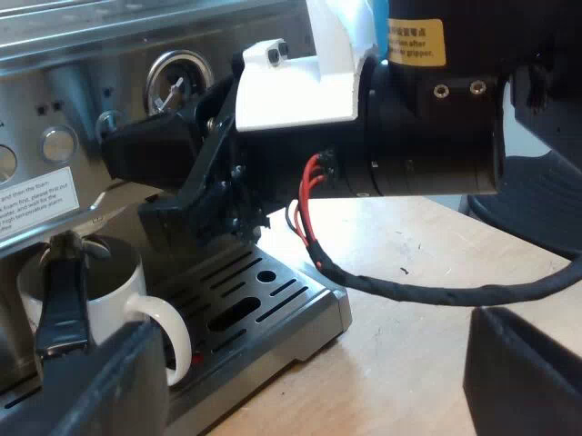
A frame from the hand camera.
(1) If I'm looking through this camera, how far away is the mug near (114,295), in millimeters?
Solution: 363
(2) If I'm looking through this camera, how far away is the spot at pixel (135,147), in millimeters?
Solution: 257
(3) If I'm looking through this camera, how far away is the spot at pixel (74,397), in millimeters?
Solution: 85
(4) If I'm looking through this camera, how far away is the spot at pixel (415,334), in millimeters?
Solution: 554
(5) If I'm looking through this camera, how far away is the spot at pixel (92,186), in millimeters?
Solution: 290
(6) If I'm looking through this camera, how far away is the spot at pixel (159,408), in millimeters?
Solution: 114
